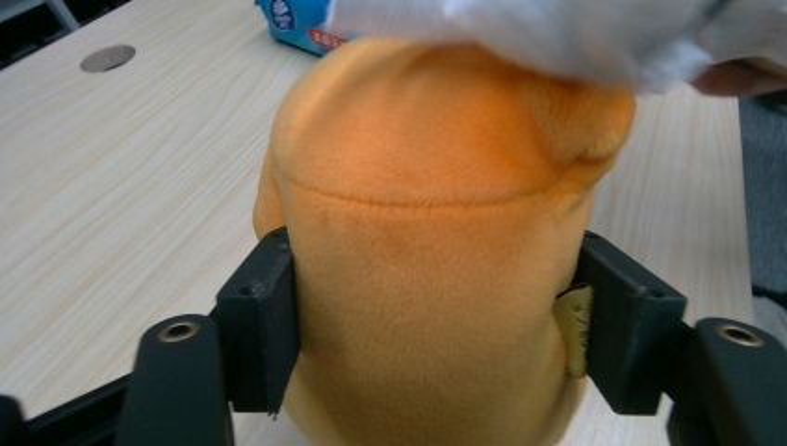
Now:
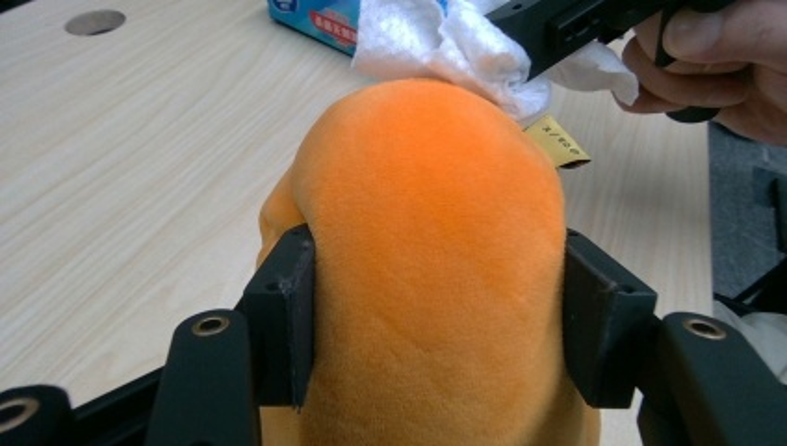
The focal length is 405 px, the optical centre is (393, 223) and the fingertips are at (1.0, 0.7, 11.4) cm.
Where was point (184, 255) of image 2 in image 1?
[188, 285]
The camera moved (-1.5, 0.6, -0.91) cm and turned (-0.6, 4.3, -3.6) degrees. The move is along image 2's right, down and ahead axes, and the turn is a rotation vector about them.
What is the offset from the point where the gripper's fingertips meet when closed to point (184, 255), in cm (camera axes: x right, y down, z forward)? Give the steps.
In image 1: (188, 285)
Lens distortion: small
With the camera's turn undone = (188, 285) rotated by (0.6, -4.3, 3.6) degrees = (145, 269)
Disparity in x = 145 - 184 = -39 px
Pixels from centre = 145 - 393 = -248 px
Depth = (focal length × move right - pixels from centre × move ahead) / disparity = (405 × (-1.5) - (-248) × (-0.91)) / (-39) = (-607.5 - 225.68) / (-39) = -833.18 / (-39) = 21.4 cm
Right of the camera = (x - centre x) × depth / focal length = (184 - 393) × 21.4 / 405 = -11.0 cm
Down from the camera = (y - centre y) × depth / focal length = (255 - 223) × 21.4 / 405 = 1.7 cm
Offset = (right, down, depth) - fingertips = (-11.0, 1.7, 21.4) - (1.0, 0.7, 11.4) = (-12.0, 1.0, 10.0) cm
Between the fingers? no
